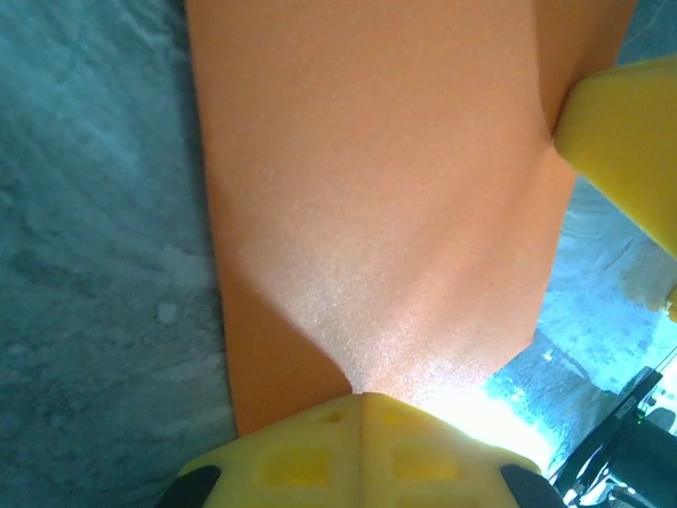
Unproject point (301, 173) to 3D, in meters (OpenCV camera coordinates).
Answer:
(-0.005, -0.010, 0.058)

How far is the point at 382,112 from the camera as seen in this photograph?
6.2 cm

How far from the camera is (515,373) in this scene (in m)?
0.153

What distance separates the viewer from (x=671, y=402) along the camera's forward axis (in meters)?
0.582

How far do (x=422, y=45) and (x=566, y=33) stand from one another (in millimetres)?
39

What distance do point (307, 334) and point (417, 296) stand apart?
27 mm

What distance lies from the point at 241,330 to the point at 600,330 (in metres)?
0.205

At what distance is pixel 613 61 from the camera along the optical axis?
0.320 ft

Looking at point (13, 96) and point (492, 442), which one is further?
point (492, 442)

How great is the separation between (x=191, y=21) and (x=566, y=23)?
7.1cm

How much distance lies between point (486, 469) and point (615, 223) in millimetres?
127

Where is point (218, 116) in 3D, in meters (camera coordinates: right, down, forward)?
(-0.013, -0.015, 0.048)

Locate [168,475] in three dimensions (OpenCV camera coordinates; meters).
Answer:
(-0.025, 0.033, 0.067)

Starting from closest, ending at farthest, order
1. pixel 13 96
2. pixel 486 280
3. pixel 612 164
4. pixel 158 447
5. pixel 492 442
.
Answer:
pixel 13 96 < pixel 158 447 < pixel 612 164 < pixel 486 280 < pixel 492 442

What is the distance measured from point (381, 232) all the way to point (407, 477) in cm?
3.9

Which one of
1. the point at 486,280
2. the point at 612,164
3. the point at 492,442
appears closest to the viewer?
the point at 612,164

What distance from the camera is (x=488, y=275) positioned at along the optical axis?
0.346 feet

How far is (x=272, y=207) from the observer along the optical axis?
0.188ft

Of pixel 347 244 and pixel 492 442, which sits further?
pixel 492 442

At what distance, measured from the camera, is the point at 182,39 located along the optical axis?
42 millimetres

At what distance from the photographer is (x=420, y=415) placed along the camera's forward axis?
7.8 centimetres

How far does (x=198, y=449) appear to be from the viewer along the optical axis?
69 mm

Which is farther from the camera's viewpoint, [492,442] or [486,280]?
[492,442]
